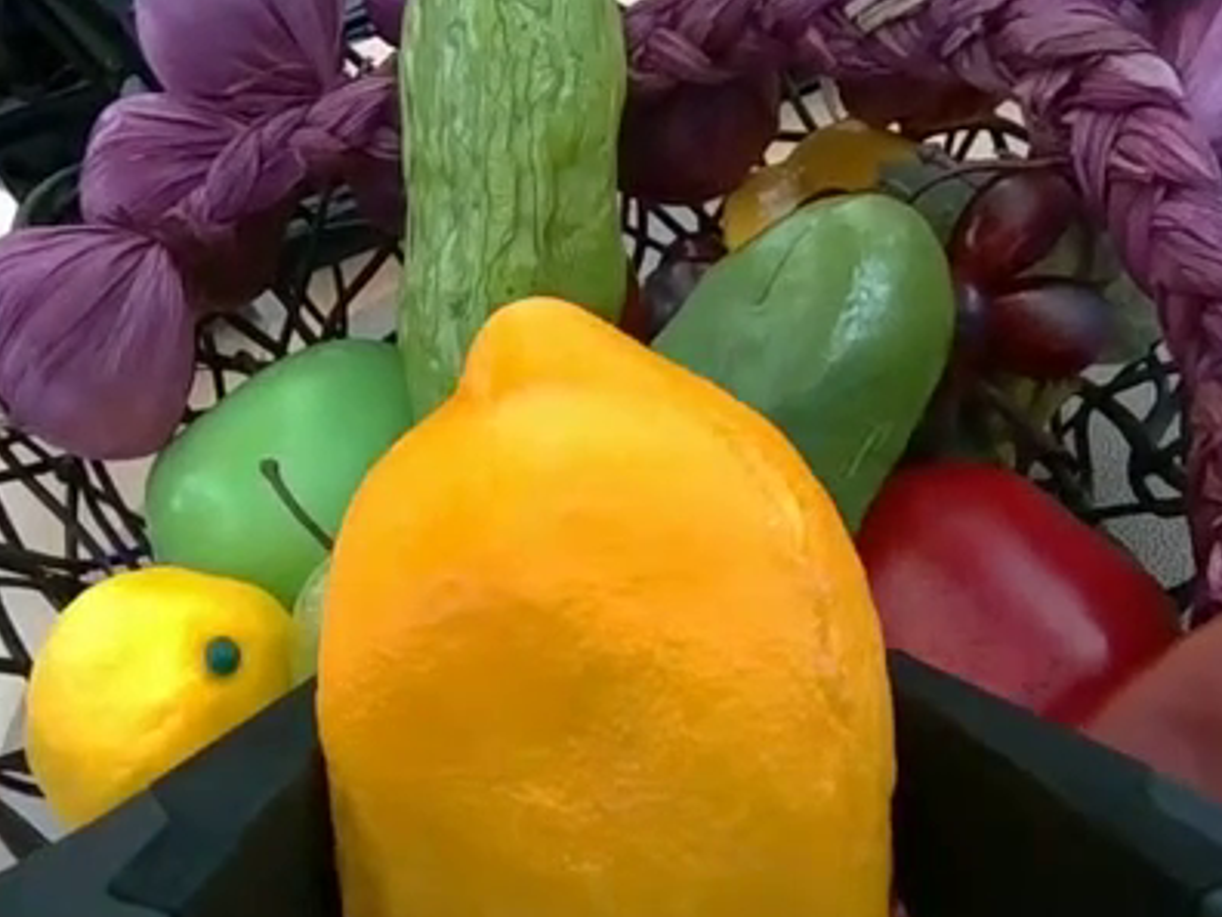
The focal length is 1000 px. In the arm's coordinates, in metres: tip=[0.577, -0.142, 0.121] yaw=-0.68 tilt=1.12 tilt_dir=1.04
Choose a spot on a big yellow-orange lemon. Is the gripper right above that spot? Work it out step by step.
Big yellow-orange lemon: at (603, 724)
Where the gripper would land: (637, 710)
Gap right in the image ~ 0.002 m
Gap up in the image ~ -0.019 m
Image right, in the arm's axes = (cos(yaw), sin(yaw)) = (cos(-0.68), sin(-0.68)) = (0.778, -0.629)
Image up, in the arm's axes = (-sin(yaw), cos(yaw)) = (0.629, 0.778)
Move = gap right * image right + gap up * image up = 0.002 * (0.778, -0.629) + (-0.019) * (0.629, 0.778) = (-0.010, -0.016) m
Goal = tip + move = (0.577, -0.142) + (-0.010, -0.016) = (0.567, -0.158) m
Distance to move = sqrt((-0.010)**2 + (-0.016)**2) = 0.019 m
Lined up (within 0.02 m)? 0.019 < 0.02, so yes
